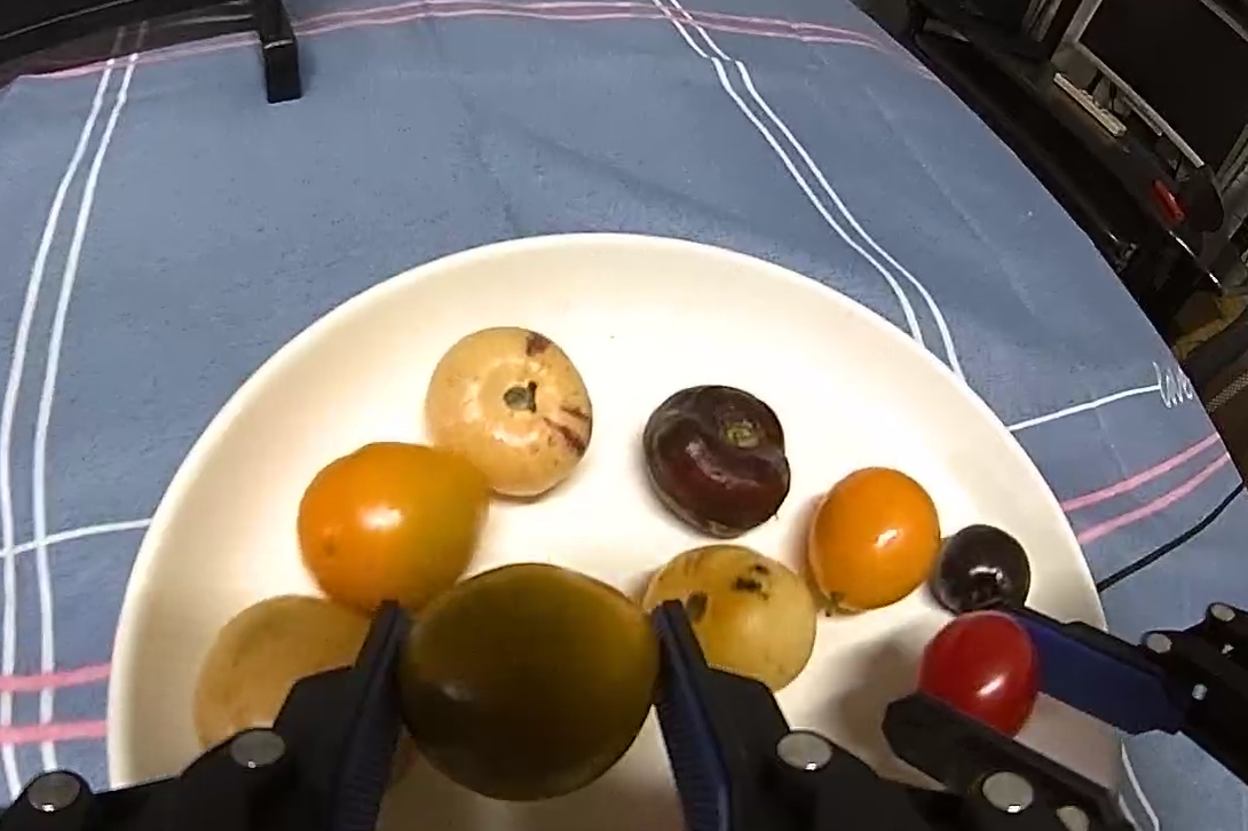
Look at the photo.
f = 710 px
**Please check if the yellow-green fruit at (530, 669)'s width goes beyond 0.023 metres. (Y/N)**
Y

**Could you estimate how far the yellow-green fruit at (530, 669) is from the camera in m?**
It's 0.09 metres away.

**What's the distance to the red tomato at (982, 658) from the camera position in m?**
Maybe 0.13 metres.

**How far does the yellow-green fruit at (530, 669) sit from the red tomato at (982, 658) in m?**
Straight line: 0.11 metres.

